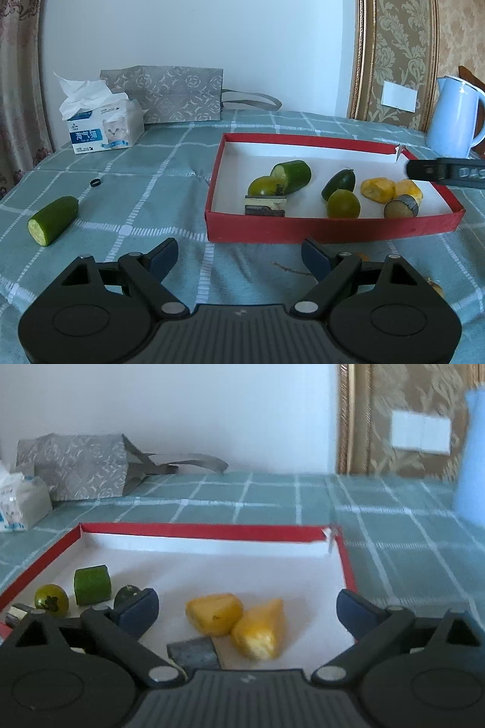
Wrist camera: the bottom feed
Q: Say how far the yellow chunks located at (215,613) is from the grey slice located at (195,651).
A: 45 mm
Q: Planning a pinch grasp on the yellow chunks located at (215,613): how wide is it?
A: 43 mm
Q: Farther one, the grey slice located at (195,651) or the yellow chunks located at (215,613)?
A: The yellow chunks
